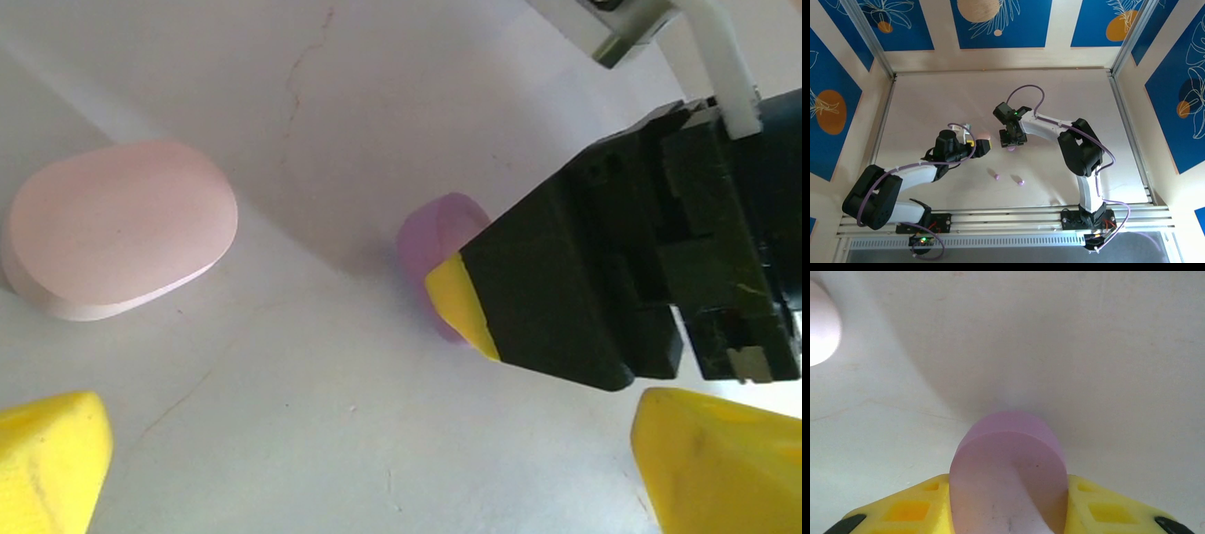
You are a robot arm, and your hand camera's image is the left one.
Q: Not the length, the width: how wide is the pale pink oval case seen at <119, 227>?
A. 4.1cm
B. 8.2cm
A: A
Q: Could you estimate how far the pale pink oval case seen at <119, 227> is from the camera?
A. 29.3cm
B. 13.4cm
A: B
